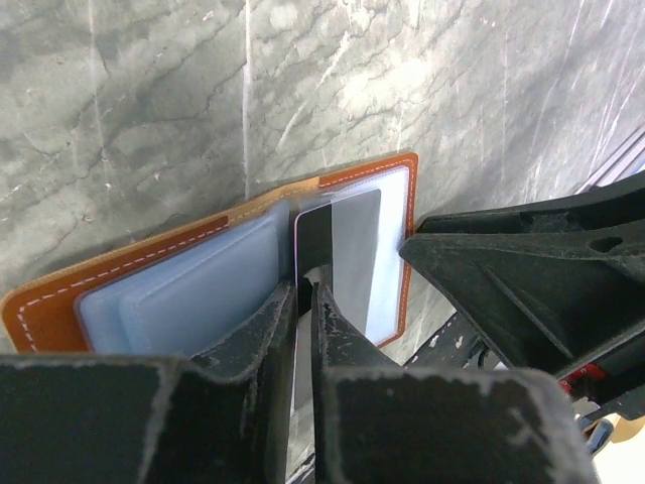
[request] Compared with the spot at pixel (20,212), is the spot at pixel (288,324) closer to the camera? True or false?
[reply] False
[request] Compared with the spot at pixel (67,330), is the spot at pixel (586,176) closer to the camera? True or false?
[reply] False
[request] Compared with the spot at pixel (465,49), is the spot at pixel (303,227) closer to the camera? True or false?
[reply] True
[request] Can you tell how far the spot at pixel (127,71) is from the camera? I need it in meters. Digits only.
[reply] 0.096
[request] Please compute the straight-line distance between the spot at pixel (67,330) and the spot at pixel (288,324). I need it in meters. Digits only.
[reply] 0.061
